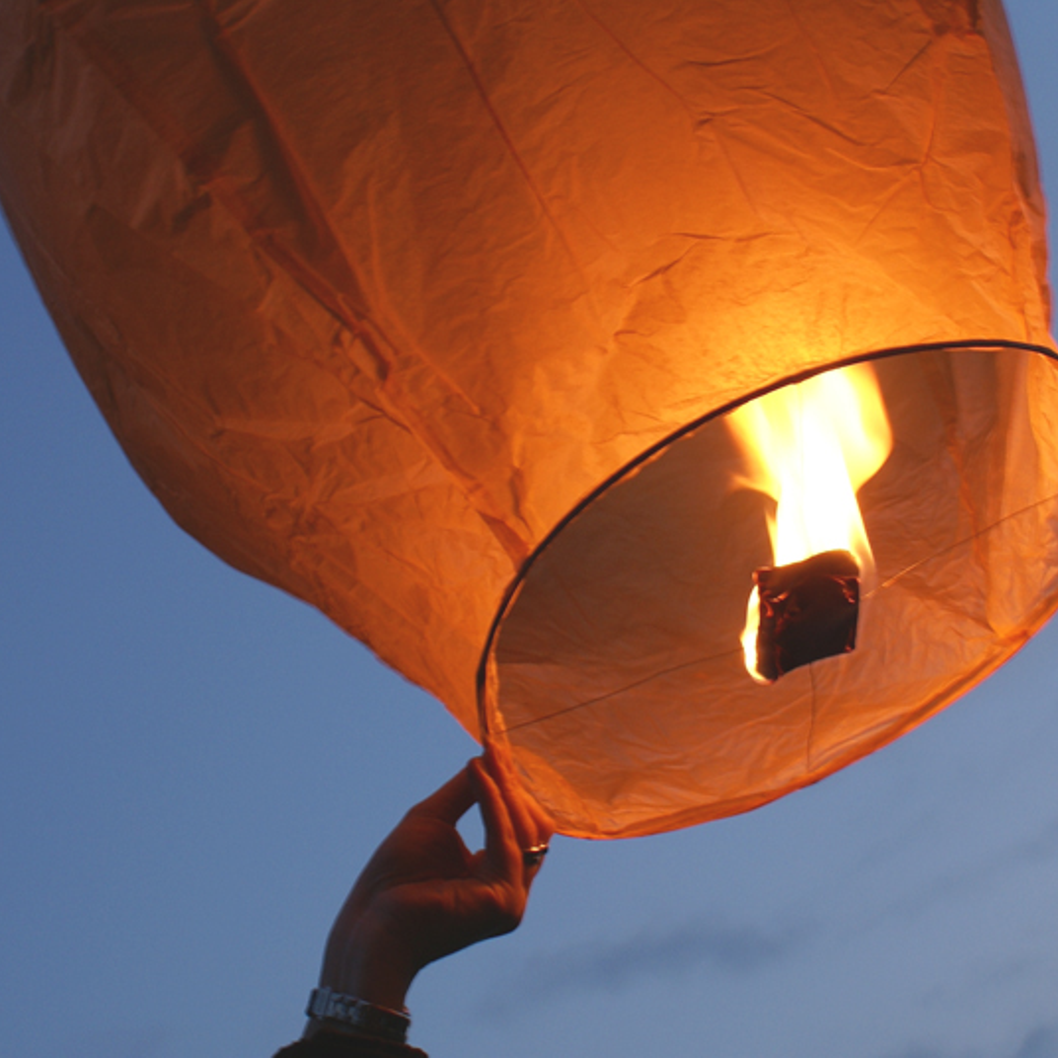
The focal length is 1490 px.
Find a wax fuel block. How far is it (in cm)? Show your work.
Pixel: (806, 612)
Endpoints: (760, 676), (849, 553)
Size in the image = √((849 - 760)² + (676 - 553)²) = 152 px
Actual size ≈ 8.1 cm
Distance = focal length × actual size / size in the image = 1490 × 8.1 / 152 = 79.4 cm
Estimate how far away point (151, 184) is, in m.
0.702
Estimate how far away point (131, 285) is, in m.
0.731
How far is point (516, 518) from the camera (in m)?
0.714
